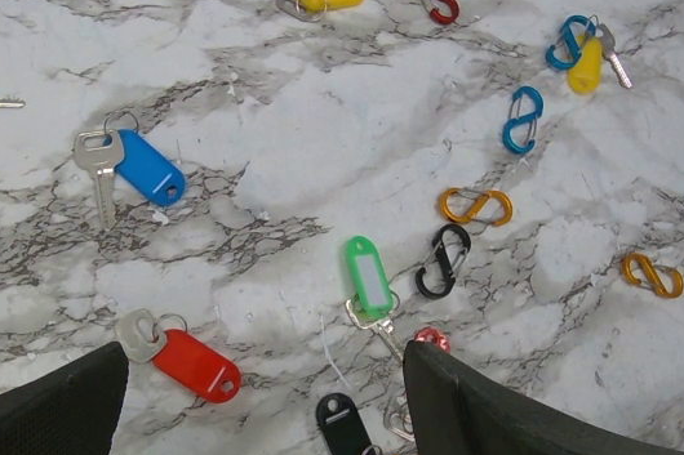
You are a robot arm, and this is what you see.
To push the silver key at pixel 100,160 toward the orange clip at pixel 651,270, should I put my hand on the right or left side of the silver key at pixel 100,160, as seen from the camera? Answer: Left.
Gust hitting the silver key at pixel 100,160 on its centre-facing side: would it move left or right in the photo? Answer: Left.
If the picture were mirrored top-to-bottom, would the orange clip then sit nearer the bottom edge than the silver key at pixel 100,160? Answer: No.
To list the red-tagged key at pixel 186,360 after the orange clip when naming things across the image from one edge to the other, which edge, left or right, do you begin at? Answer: Right.
